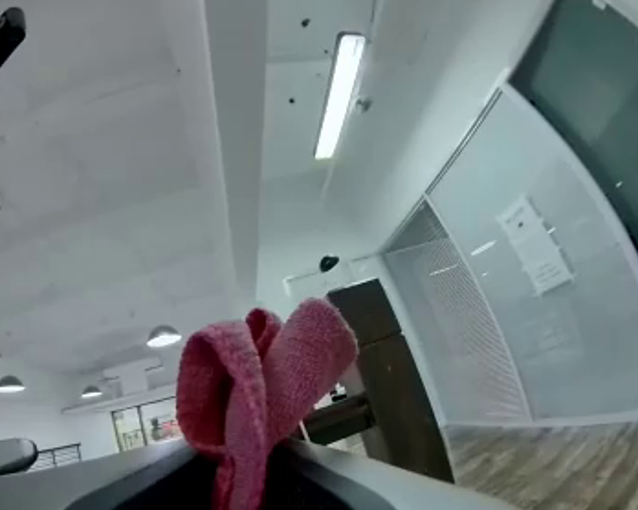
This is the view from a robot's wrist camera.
- i need the depth for pixel (101,101)
Measure in m.
- 1.64 metres
- Now find how far pixel (167,54) is from pixel (101,101). Measure in m.
- 0.64 metres
- how far apart pixel (305,272) and pixel (28,329)
Measure in m.
- 4.75 metres
